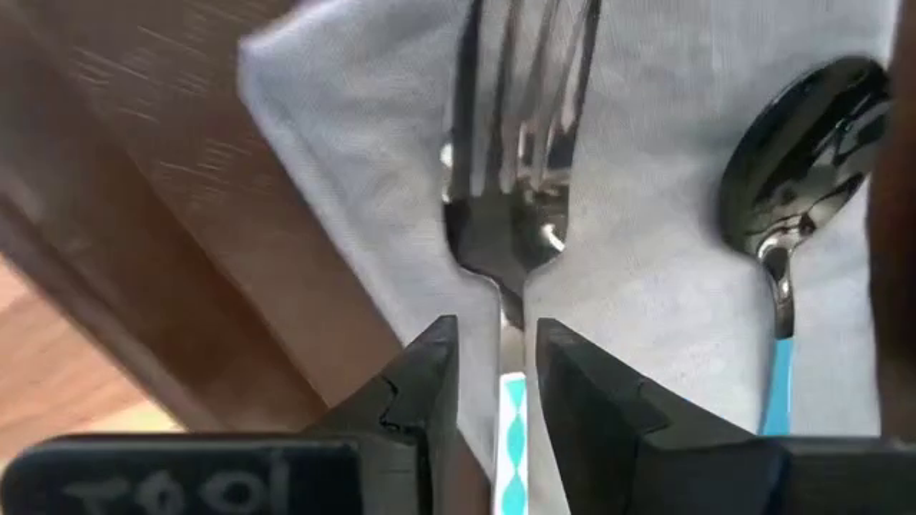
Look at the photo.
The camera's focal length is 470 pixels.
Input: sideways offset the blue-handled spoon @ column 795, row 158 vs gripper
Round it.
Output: I'd say 6 centimeters to the right.
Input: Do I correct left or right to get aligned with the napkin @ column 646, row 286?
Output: The answer is right.
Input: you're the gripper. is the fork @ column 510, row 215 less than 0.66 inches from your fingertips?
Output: no
